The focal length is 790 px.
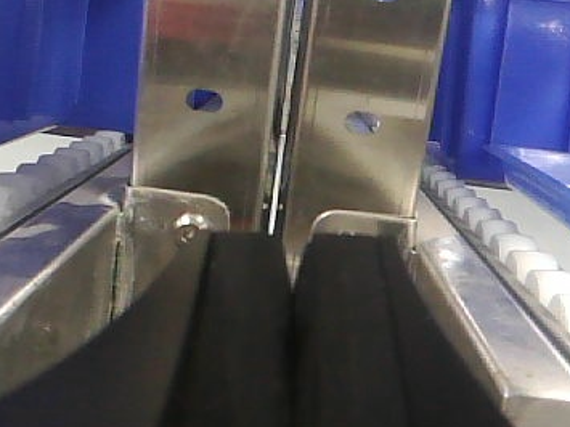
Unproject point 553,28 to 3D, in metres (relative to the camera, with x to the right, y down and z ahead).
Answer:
(0.223, -0.154, 0.650)

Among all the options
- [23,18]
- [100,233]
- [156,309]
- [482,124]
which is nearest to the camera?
[156,309]

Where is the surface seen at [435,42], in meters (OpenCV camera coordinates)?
(0.053, -0.060, 0.272)

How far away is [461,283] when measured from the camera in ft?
0.810

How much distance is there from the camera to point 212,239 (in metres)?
0.109

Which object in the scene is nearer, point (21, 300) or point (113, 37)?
point (21, 300)

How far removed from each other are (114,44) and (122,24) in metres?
0.016

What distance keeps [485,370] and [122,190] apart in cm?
15.3

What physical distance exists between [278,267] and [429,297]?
149 mm

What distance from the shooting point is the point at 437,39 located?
0.272m

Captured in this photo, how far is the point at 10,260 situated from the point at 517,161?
41.0 centimetres

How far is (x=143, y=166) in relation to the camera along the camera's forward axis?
0.286 metres

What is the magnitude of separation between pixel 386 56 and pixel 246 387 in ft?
0.681

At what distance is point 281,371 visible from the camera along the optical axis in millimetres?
83

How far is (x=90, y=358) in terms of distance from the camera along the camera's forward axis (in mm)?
79

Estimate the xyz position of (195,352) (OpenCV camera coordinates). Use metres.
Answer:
(-0.009, 0.014, 0.084)

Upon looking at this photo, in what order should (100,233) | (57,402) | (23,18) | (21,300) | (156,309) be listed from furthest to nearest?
(23,18) → (100,233) → (21,300) → (156,309) → (57,402)

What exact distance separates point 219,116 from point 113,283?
0.238 ft

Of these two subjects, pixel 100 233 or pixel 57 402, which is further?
pixel 100 233

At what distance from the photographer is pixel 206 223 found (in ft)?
0.945

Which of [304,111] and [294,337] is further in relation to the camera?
[304,111]

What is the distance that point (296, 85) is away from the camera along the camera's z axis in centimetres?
27.6

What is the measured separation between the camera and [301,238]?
294mm
